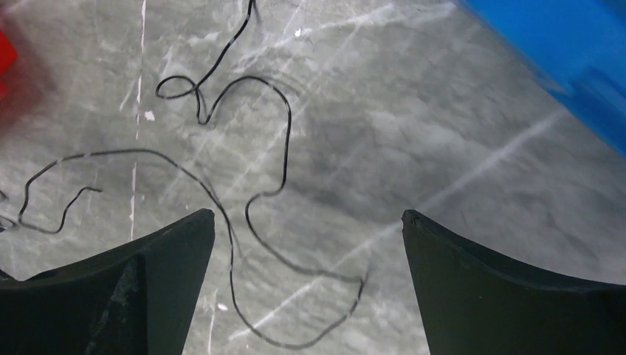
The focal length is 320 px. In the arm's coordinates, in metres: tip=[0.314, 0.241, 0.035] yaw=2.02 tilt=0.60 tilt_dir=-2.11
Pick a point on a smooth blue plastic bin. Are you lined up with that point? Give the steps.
Smooth blue plastic bin: pixel (564, 33)
Spot straight below the gripper: (324, 195)
Offset right in the image ≈ 0.075 m
Offset up in the image ≈ 0.076 m
Image right, in the arm's axes = (cos(yaw), sin(yaw)) = (cos(2.02), sin(2.02)) = (-0.434, 0.901)
Image up, in the arm's axes = (-sin(yaw), cos(yaw)) = (-0.901, -0.434)
Move = offset right × image right + offset up × image up = 0.075 × (-0.434, 0.901) + 0.076 × (-0.901, -0.434) = (-0.101, 0.035) m
Goal = tip + move = (0.314, 0.241) + (-0.101, 0.035) = (0.213, 0.276) m
Length of the move = √((-0.101)² + 0.035²) = 0.107 m
Lined up (within 0.02 m)? 0.107 ≥ 0.02, so no
